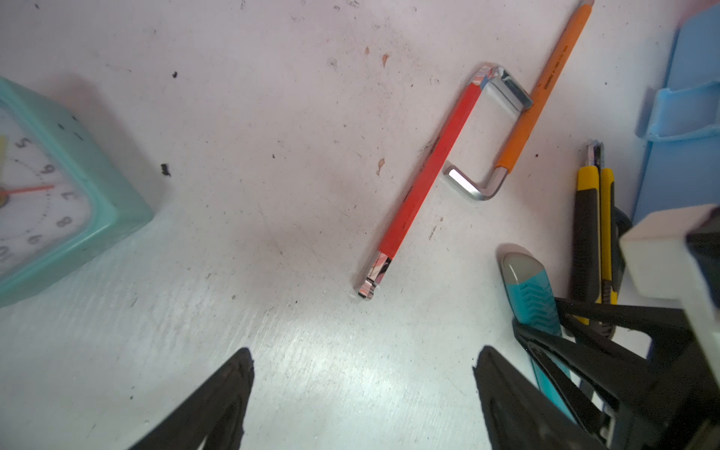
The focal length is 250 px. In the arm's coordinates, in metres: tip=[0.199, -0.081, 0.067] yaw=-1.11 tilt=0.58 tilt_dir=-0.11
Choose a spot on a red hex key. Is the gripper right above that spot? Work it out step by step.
Red hex key: at (428, 171)
Going straight down, the gripper lands at: (326, 313)
Gap right in the picture ≈ 0.064 m
Gap up in the picture ≈ 0.082 m
Picture right, in the arm's axes = (cos(yaw), sin(yaw)) = (cos(-1.11), sin(-1.11)) = (0.445, -0.896)
Picture up, in the arm's axes = (-sin(yaw), cos(yaw)) = (0.896, 0.445)
Move = gap right × picture right + gap up × picture up = 0.064 × (0.445, -0.896) + 0.082 × (0.896, 0.445) = (0.102, -0.021) m
Goal = tip + move = (0.199, -0.081) + (0.102, -0.021) = (0.301, -0.102) m
Distance to move = √(0.102² + (-0.021)²) = 0.104 m
Lined up (within 0.02 m)? 0.104 ≥ 0.02, so no
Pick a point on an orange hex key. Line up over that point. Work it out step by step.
Orange hex key: at (546, 85)
Going straight down, the gripper lands at: (326, 313)
Gap right in the picture ≈ 0.167 m
Gap up in the picture ≈ 0.150 m
Picture right, in the arm's axes = (cos(yaw), sin(yaw)) = (cos(-1.11), sin(-1.11)) = (0.445, -0.896)
Picture up, in the arm's axes = (-sin(yaw), cos(yaw)) = (0.896, 0.445)
Move = gap right × picture right + gap up × picture up = 0.167 × (0.445, -0.896) + 0.150 × (0.896, 0.445) = (0.209, -0.083) m
Goal = tip + move = (0.199, -0.081) + (0.209, -0.083) = (0.408, -0.164) m
Distance to move = √(0.209² + (-0.083)²) = 0.225 m
Lined up before moving (within 0.02 m)? 0.225 ≥ 0.02, so no
